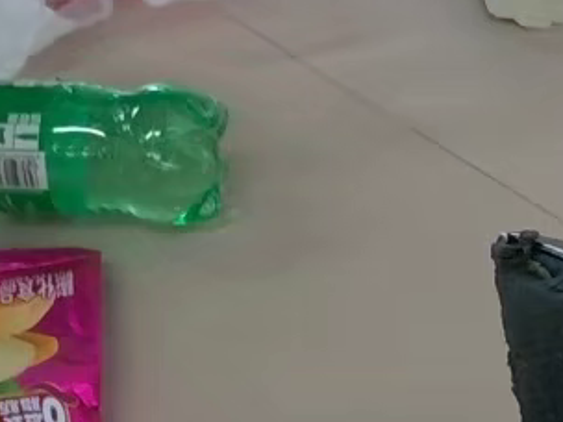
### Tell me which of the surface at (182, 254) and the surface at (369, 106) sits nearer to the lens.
The surface at (182, 254)

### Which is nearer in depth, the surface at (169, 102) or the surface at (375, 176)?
The surface at (169, 102)

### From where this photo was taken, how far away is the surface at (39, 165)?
300 mm

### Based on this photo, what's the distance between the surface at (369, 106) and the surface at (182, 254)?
168 mm

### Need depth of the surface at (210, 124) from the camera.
317 mm

